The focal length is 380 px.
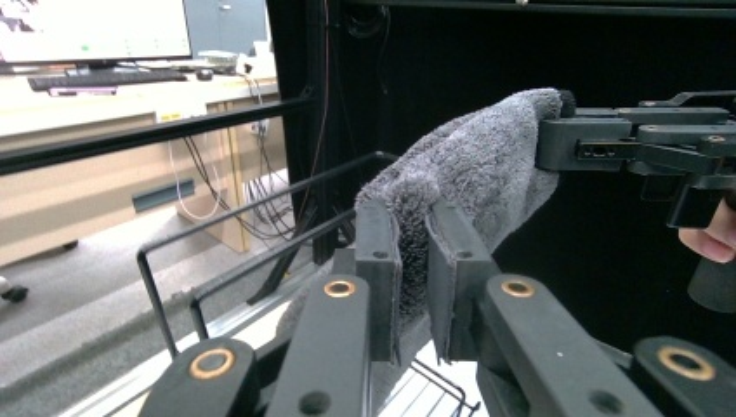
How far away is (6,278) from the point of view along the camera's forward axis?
134.9 cm

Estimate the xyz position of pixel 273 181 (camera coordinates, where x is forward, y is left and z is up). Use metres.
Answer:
(1.690, 0.427, 0.122)

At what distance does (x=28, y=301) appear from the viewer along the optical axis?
1.370m

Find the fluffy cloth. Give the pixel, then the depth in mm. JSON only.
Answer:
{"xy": [469, 174], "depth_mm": 123}

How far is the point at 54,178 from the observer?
3.533 ft

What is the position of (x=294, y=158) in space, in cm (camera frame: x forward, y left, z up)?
(139.7, 27.5, 18.4)

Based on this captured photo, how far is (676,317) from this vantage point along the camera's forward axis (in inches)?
38.21

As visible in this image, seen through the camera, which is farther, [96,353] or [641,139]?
[96,353]

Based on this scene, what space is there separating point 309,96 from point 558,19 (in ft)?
2.492

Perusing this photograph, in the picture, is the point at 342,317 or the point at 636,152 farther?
the point at 636,152

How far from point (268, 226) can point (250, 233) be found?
0.164m

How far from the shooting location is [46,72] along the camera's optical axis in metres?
1.261

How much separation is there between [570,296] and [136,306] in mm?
1488

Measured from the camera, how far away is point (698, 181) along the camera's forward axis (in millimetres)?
165

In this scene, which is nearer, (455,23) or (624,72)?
(624,72)

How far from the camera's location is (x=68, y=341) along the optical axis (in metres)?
1.225

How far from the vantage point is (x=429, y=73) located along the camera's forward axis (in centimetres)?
117.5

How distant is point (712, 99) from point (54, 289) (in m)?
1.887
